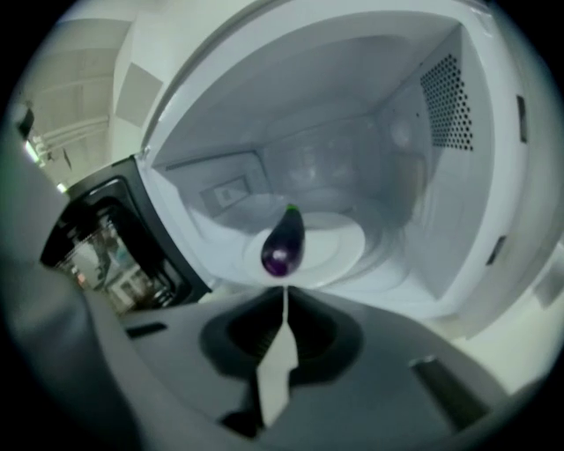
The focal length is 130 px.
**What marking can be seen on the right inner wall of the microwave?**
There is a patch of small dark holes arranged in a grid.

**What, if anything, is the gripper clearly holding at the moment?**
Nothing that can be clearly seen.

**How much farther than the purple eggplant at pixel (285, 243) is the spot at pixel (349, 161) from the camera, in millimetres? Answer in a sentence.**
The spot at pixel (349, 161) is farther by 113 mm.

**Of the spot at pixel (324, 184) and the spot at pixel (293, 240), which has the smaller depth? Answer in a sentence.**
I'd say the spot at pixel (293, 240).

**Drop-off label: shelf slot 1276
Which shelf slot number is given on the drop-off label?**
The label gives shelf slot 1276.

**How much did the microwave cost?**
The photo doesn't show the microwave's price, so I can't tell.

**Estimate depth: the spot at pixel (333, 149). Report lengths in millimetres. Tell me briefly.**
Approximately 243 mm.

